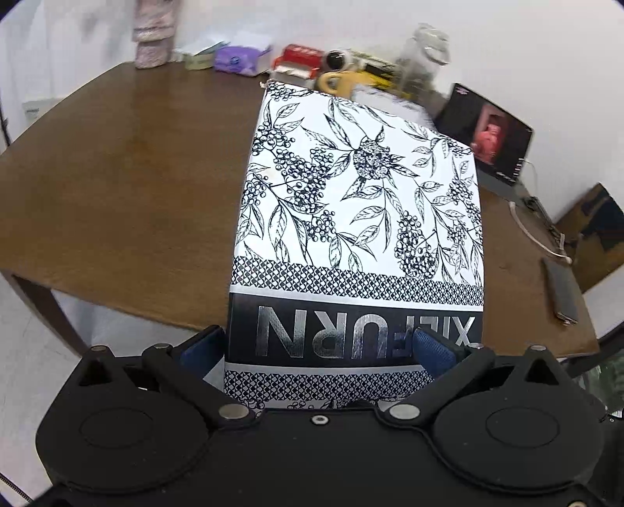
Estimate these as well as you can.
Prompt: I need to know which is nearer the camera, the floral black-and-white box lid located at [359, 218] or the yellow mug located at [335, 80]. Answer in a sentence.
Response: The floral black-and-white box lid is nearer the lens.

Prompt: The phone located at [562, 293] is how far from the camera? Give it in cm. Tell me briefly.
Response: Approximately 43.9 cm.

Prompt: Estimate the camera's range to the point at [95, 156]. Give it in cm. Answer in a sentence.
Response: I'd estimate 35.2 cm.

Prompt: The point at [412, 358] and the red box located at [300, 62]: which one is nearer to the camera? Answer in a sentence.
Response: That would be the point at [412, 358].

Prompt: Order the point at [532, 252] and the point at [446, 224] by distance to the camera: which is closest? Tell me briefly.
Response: The point at [446, 224], by the look of it.

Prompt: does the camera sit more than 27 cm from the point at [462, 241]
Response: No

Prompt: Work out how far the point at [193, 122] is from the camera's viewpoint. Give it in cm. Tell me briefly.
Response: 46.0 cm.

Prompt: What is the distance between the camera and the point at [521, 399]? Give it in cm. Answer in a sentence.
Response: It's 5.3 cm away.

